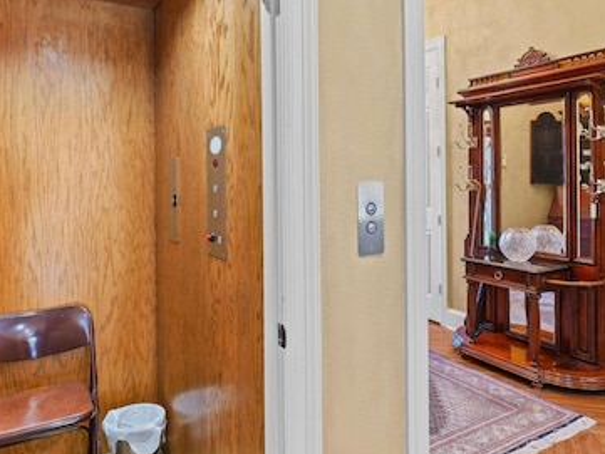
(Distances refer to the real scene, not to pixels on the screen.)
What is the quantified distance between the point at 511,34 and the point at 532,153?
924mm

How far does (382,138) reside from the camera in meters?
1.26

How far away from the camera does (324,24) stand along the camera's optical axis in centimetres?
116

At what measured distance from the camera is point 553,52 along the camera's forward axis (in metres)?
3.19

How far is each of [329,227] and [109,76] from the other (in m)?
1.64

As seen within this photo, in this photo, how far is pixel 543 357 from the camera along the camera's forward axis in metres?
3.15

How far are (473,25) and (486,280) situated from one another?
1.98 meters

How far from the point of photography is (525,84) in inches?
123

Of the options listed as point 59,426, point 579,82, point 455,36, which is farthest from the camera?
point 455,36

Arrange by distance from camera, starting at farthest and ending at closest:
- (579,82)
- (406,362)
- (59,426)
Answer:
(579,82) → (59,426) → (406,362)

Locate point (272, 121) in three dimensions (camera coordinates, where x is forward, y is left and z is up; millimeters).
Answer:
(1188, 71, 258)

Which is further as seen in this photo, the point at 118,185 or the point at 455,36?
the point at 455,36

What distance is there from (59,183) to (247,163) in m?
1.24

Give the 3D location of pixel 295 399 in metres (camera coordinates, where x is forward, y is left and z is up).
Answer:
(1.19, 0.01, -0.40)

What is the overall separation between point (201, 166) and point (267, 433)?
935 millimetres

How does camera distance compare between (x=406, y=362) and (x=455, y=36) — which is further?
(x=455, y=36)

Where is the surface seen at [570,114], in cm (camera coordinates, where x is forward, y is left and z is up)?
(299, -168, 70)

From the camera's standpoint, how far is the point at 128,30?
234 centimetres

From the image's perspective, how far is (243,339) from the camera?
58.5 inches

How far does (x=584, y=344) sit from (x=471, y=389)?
2.51ft

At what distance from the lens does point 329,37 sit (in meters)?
1.17

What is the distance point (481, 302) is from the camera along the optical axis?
349 cm

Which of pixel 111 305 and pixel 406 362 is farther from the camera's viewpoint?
pixel 111 305
